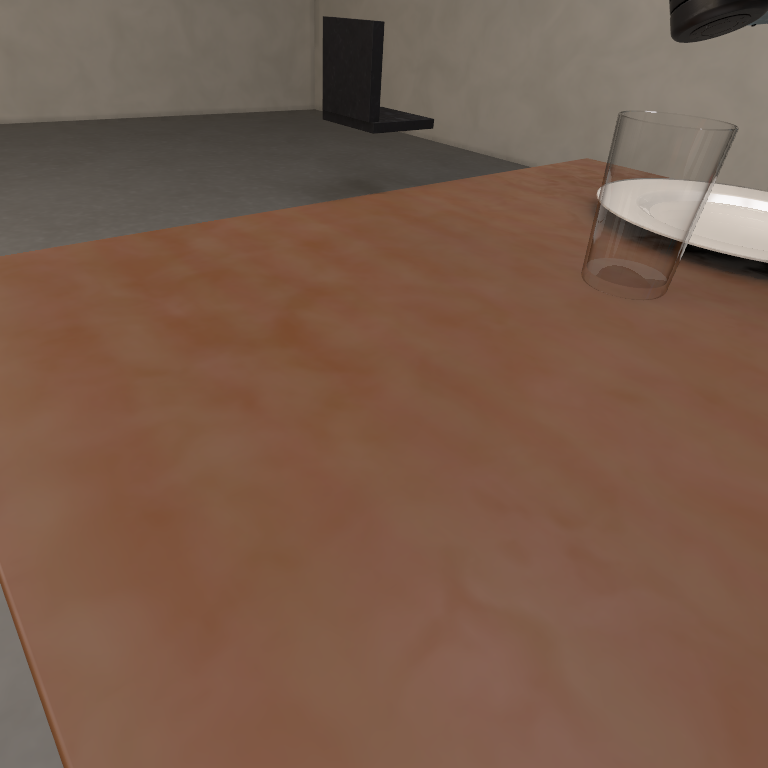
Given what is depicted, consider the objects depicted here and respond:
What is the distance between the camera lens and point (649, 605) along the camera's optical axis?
176 mm

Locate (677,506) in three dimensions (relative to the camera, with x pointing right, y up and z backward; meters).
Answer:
(0.116, -0.048, -0.215)

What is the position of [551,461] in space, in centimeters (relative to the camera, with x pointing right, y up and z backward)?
(7.1, -3.3, -23.2)

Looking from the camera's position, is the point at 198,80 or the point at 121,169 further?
the point at 198,80

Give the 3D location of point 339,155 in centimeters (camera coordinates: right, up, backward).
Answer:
(-34.6, 177.8, -424.0)

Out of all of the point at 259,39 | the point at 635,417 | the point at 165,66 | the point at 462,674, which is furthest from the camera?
the point at 259,39

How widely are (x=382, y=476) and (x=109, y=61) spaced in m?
5.760

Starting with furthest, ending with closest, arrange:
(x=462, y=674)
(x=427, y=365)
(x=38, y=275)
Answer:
(x=38, y=275), (x=427, y=365), (x=462, y=674)

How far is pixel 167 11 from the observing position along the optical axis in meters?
4.779

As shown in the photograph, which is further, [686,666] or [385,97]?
[385,97]

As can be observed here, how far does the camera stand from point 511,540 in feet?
0.640

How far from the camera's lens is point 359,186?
3.518 metres

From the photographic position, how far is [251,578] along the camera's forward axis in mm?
175

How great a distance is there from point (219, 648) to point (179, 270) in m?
0.279

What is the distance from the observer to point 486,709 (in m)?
0.146

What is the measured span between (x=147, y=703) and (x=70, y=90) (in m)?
5.732

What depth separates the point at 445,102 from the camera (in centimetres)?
476.6

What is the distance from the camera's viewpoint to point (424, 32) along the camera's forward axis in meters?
4.691

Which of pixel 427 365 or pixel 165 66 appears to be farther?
pixel 165 66

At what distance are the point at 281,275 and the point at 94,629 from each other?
0.262 m

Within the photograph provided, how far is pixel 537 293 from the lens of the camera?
378mm

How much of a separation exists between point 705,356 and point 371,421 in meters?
0.209

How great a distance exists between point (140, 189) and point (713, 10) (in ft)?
10.500
